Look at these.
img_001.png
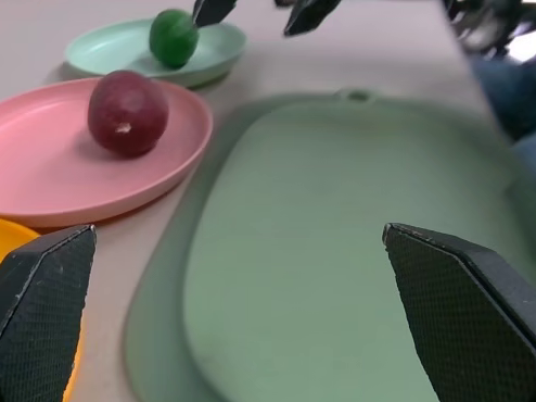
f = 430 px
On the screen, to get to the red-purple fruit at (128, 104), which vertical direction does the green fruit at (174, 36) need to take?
down
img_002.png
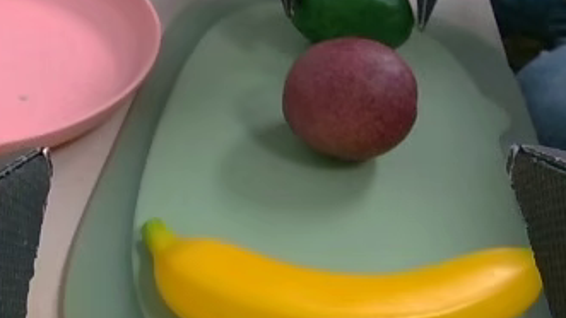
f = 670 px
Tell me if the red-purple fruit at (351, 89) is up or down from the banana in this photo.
up
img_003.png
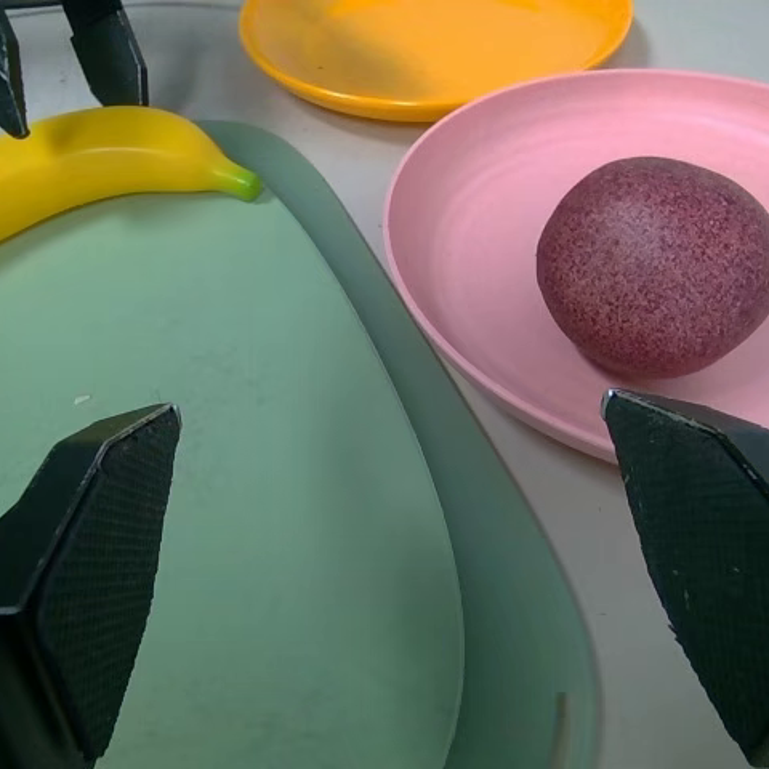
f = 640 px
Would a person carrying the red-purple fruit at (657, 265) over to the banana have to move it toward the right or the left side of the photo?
left
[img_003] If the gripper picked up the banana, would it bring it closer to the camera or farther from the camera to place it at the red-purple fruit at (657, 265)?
closer
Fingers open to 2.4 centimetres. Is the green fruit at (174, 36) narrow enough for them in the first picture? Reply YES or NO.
NO
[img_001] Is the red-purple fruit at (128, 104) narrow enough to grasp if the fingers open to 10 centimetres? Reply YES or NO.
YES
